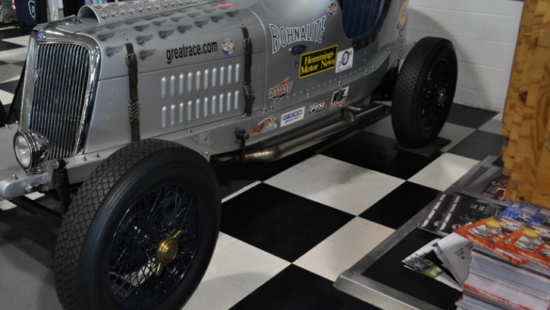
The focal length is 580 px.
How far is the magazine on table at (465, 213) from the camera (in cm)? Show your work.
Edge pixels: (418, 227), (504, 207)
Actual size ≈ 24.3 cm
Size in the image = √((504 - 418)² + (227 - 207)²) = 88 px
Distance from the camera = focal length × actual size / size in the image = 580 × 24.3 / 88 = 160.2 cm
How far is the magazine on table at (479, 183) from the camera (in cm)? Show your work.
Edge pixels: (457, 190), (505, 204)
Actual size ≈ 14.8 cm
Size in the image = √((505 - 457)² + (204 - 190)²) = 50 px
Distance from the camera = focal length × actual size / size in the image = 580 × 14.8 / 50 = 171.7 cm
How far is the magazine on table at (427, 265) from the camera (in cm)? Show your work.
Edge pixels: (432, 241), (458, 290)
Actual size ≈ 13.5 cm
Size in the image = √((458 - 432)² + (290 - 241)²) = 55 px
Distance from the camera = focal length × actual size / size in the image = 580 × 13.5 / 55 = 142.4 cm
